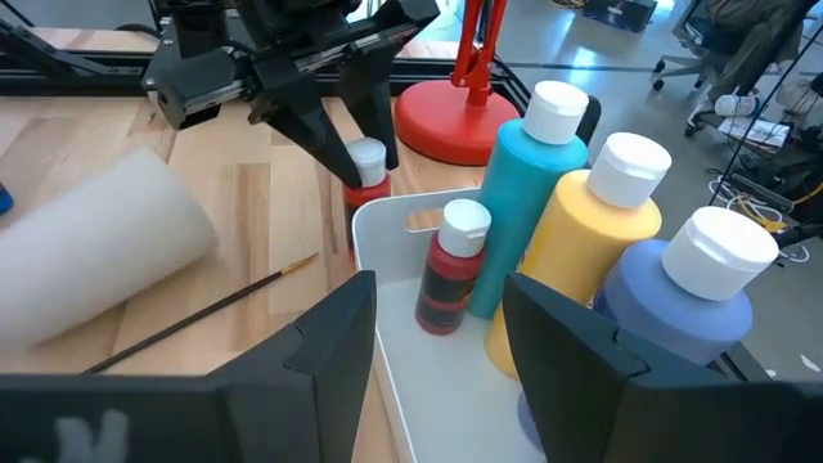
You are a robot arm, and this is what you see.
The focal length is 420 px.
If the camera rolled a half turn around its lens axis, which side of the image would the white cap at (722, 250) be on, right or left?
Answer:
left
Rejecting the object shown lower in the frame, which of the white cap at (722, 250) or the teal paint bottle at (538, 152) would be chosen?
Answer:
the teal paint bottle
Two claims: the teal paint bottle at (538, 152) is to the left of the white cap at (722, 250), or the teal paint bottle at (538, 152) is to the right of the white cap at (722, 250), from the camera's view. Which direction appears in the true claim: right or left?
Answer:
left
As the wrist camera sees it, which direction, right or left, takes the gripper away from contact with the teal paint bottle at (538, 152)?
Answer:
left
